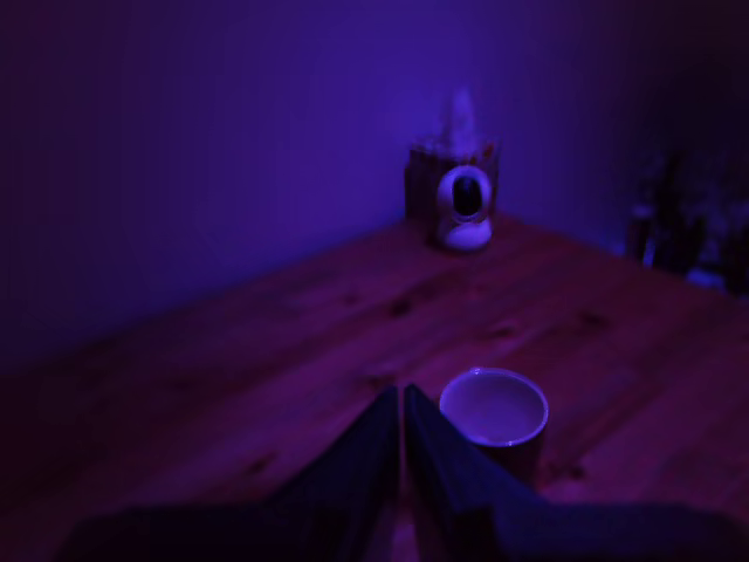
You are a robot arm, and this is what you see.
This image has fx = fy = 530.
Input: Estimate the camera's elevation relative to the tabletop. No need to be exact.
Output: 15 inches.
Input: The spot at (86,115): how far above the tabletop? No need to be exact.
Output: 11 inches.
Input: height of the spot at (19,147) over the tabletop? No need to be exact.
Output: 10 inches.
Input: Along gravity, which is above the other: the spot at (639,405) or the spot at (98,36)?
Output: The spot at (98,36).
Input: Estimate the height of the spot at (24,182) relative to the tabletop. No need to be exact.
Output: 8 inches.
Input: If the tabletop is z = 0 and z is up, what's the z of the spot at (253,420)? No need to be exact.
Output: 0 inches.
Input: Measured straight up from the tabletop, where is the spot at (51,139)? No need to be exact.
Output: 10 inches.
